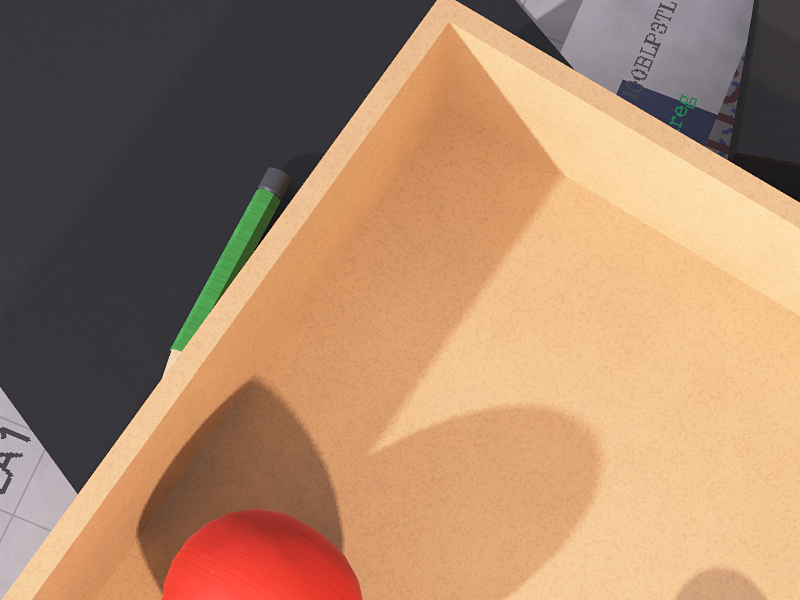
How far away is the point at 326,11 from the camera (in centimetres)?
90.4

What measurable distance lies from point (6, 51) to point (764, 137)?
29.6 cm

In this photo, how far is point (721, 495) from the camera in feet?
2.739

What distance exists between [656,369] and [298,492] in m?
0.140

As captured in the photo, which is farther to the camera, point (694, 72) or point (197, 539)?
point (694, 72)

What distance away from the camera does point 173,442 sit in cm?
80.1

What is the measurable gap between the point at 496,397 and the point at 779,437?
10.5cm

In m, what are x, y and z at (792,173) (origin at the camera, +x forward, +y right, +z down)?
(0.849, 0.145, -0.047)

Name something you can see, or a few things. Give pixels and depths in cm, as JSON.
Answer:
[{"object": "pencil", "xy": [235, 253], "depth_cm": 86.1}]

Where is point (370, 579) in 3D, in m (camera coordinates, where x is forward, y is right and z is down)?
(0.826, -0.011, 0.100)

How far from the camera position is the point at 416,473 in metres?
0.839

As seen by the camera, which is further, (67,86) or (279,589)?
(67,86)

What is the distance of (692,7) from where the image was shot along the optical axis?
904 mm

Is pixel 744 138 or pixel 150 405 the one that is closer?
pixel 150 405

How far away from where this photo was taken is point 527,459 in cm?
84.0

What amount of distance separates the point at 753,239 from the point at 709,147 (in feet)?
0.237

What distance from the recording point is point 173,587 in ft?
2.530

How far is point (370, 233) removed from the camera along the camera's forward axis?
0.870 meters
